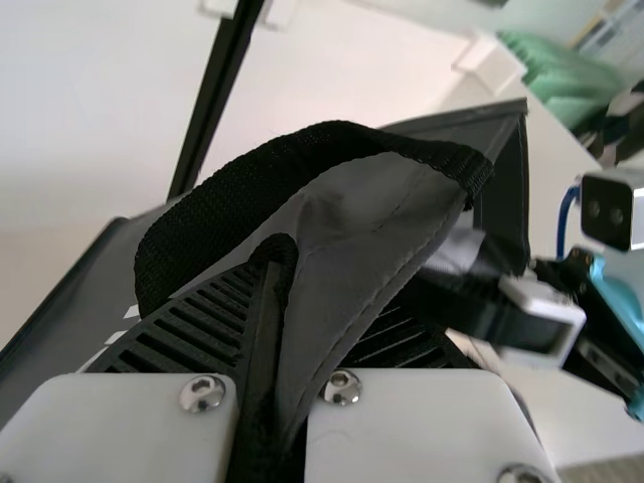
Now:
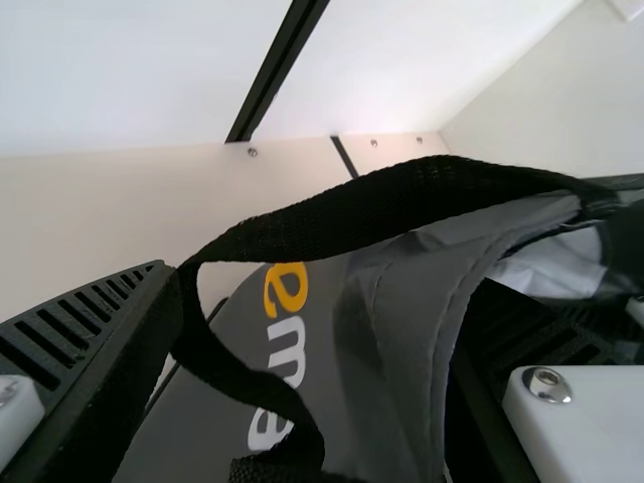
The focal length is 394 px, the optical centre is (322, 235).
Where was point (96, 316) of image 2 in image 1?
on the gripper
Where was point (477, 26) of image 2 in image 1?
[362, 112]
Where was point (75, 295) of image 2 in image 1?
on the gripper
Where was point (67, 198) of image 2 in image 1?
[16, 276]
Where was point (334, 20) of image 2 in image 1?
[230, 123]
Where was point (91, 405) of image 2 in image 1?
on the gripper
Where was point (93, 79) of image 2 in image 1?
[35, 185]
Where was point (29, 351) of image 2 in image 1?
on the gripper
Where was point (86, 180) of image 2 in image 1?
[33, 260]
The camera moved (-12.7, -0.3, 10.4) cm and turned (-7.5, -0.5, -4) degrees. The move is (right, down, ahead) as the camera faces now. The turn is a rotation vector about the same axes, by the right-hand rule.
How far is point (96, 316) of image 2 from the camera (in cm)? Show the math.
In image 1: it moves with the camera, so can't triangulate
Depth by eye ≈ 9.0 cm
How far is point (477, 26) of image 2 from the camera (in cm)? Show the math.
In image 1: (362, 112)
Lens distortion: small
Without the rotation = (362, 112) rotated by (7.5, 0.5, 4) degrees = (378, 56)
Shift in x = 378 - 477 = -99 px
Pixels from centre = 378 - 322 = 56 px
Depth = (focal length · move right - pixels from centre · move ahead) / shift = (394 · (-12.7) - 56 · 10.4) / (-99) = (-5003.8 - 582.4) / (-99) = -5586.2 / (-99) = 56.4 cm
